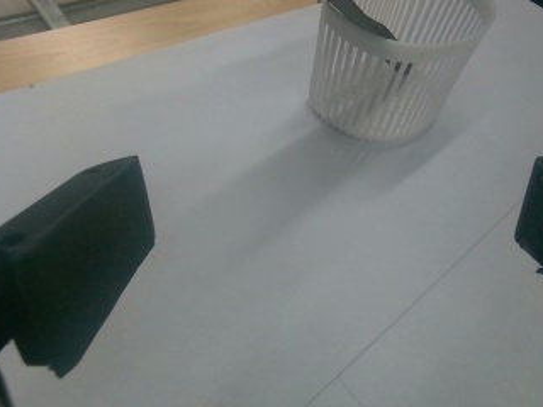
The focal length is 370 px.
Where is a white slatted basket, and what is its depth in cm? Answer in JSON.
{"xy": [384, 80], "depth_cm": 24.2}
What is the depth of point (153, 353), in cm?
18.7
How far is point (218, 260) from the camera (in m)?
0.222
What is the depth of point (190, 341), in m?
0.193
